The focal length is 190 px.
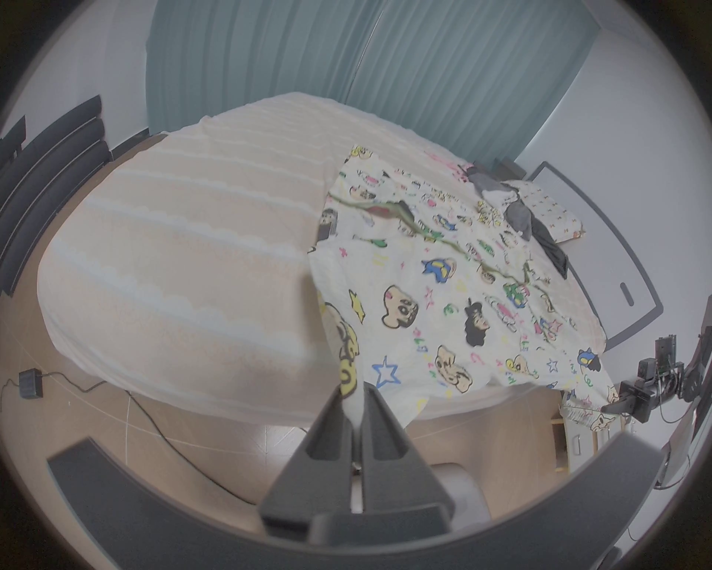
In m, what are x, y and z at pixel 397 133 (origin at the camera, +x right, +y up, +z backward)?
(0.208, 0.735, -0.771)

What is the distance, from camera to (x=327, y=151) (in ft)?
1.124

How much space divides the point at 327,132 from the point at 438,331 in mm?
541

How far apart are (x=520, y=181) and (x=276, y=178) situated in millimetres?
1805

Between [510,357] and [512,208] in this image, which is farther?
[512,208]

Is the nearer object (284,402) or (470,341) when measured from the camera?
(284,402)

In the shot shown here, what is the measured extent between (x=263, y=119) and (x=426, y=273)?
0.563 metres

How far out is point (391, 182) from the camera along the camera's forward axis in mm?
331

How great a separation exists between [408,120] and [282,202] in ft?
5.156

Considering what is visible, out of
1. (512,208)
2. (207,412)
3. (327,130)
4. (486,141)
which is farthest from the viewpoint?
(486,141)

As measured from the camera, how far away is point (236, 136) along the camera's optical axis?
28.6 cm

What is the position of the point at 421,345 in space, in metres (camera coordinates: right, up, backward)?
(0.054, -0.049, -0.147)

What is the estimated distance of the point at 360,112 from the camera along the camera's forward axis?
2.818 ft

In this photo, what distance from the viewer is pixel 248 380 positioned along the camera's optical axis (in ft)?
0.393

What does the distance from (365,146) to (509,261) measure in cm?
45.9

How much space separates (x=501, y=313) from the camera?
218mm

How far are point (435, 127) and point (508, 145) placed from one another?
2.804 ft

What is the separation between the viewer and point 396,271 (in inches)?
6.91

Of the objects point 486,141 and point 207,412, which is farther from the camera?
point 486,141

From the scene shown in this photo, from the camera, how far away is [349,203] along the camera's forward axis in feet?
0.788

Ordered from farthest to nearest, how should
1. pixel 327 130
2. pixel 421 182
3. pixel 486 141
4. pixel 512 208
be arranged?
pixel 486 141
pixel 512 208
pixel 327 130
pixel 421 182

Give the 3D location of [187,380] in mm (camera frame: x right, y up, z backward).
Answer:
(-130, -74, -110)

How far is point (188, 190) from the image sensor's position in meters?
0.171
